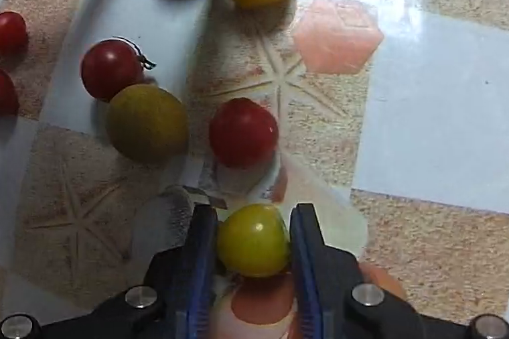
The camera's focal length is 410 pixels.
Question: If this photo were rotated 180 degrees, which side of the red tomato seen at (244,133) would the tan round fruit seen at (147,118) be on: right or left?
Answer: right

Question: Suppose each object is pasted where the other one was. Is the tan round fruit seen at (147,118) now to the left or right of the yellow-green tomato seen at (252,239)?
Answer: right

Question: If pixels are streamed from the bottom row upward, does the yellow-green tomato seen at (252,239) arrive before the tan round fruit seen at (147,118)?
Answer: yes

